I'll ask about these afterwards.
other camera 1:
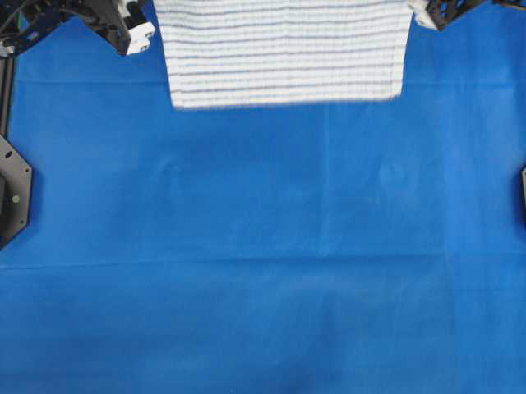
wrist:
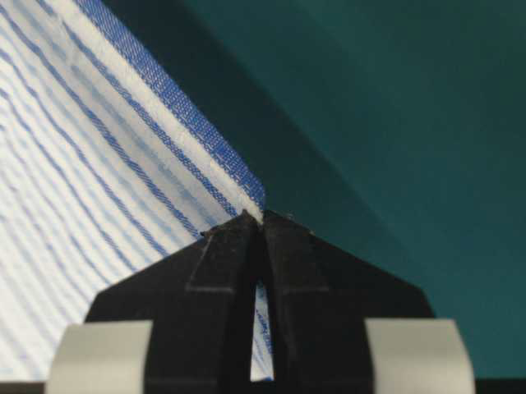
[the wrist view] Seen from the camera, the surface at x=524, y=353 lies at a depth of nine inches.
